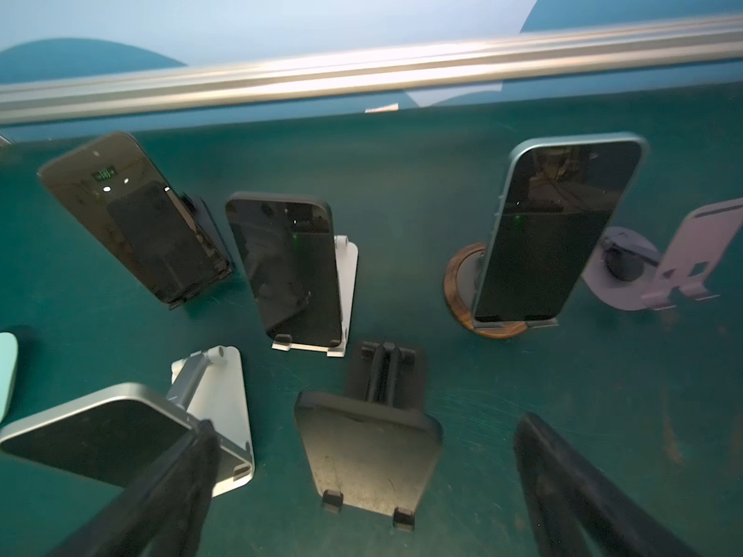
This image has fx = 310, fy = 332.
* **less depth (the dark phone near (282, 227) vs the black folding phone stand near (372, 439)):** black folding phone stand
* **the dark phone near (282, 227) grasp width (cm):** 7.1
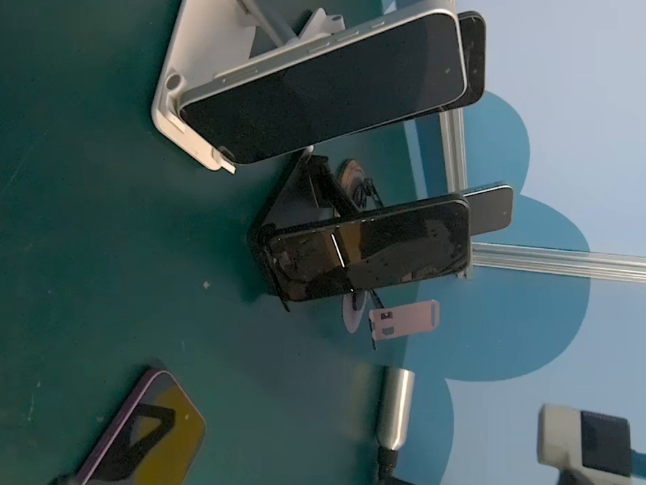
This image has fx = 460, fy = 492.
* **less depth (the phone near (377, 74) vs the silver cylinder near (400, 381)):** phone
